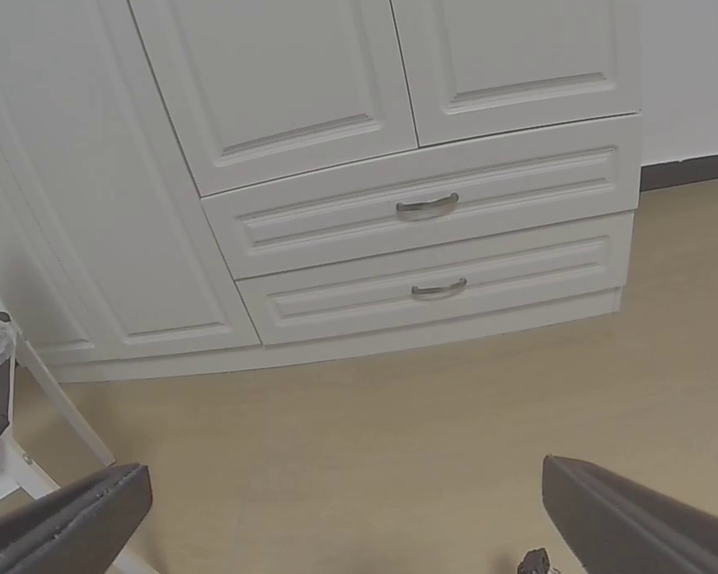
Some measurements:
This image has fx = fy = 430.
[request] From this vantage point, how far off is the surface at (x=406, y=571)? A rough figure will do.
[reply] 57cm
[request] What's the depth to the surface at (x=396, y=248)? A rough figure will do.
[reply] 79cm
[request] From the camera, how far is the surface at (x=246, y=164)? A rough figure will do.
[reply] 70cm
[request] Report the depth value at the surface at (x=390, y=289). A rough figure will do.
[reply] 84cm
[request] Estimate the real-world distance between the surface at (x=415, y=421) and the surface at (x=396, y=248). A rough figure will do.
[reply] 33cm
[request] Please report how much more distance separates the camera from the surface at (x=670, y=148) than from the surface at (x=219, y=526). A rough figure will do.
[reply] 51cm
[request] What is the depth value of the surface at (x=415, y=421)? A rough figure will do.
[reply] 79cm
